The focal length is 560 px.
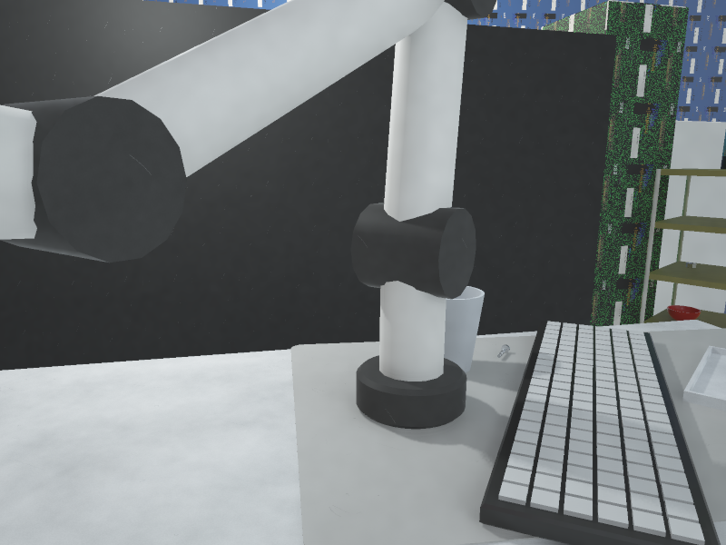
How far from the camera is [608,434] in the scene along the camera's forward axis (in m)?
0.428

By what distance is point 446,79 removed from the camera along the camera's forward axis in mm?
443

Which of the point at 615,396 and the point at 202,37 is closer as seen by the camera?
the point at 615,396

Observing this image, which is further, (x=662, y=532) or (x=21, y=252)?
(x=21, y=252)

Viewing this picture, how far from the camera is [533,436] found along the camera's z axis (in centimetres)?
42.2

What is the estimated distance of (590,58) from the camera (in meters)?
0.953

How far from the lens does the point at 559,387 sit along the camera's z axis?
514 mm

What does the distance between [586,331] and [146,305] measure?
0.623 meters

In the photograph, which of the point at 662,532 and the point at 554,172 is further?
the point at 554,172

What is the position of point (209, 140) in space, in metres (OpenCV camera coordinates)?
(-0.083, -0.071, 0.304)

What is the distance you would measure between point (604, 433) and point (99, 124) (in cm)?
39.8

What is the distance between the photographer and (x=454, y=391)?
0.471 metres

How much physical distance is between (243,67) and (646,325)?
0.674m

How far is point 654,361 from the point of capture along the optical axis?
590mm

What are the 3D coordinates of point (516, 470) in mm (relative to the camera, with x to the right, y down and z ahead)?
(103, 132, 375)

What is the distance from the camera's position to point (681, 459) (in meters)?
0.398

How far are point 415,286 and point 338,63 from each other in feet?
0.607
